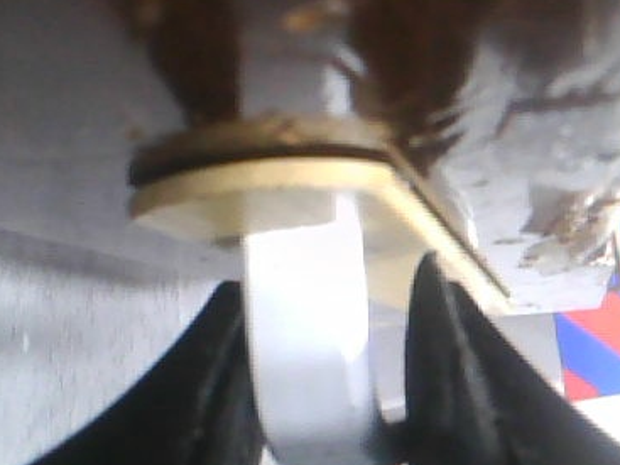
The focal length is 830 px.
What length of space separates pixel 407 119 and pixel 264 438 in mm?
48

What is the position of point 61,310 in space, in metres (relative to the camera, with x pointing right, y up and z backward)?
(-0.095, -0.029, -0.328)

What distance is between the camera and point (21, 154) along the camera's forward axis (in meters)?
0.10

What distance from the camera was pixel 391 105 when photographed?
0.09 metres

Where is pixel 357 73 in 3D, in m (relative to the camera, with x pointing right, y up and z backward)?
(0.005, 0.016, -0.082)

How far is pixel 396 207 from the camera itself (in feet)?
0.38

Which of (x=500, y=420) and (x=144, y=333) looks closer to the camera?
(x=500, y=420)

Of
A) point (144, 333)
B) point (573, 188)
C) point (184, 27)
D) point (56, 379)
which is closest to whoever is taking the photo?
point (184, 27)

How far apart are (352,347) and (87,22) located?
0.185 feet

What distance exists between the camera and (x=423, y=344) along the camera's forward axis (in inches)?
4.74

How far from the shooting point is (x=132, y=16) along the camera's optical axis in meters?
0.07

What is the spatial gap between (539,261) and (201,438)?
139 millimetres

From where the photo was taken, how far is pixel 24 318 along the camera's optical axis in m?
0.31

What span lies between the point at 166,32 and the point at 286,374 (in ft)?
0.17

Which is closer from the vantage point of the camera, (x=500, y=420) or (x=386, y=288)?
(x=500, y=420)

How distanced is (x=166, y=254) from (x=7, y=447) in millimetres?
157

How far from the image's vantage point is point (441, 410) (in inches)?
4.13

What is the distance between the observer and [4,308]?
0.975 ft

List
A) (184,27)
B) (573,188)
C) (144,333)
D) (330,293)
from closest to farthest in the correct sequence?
(184,27) → (330,293) → (573,188) → (144,333)

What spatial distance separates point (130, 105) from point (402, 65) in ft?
0.09

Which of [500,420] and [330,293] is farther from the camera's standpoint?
[330,293]

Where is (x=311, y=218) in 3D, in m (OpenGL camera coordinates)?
(0.000, 0.002, -0.111)

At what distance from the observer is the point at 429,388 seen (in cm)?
11.3
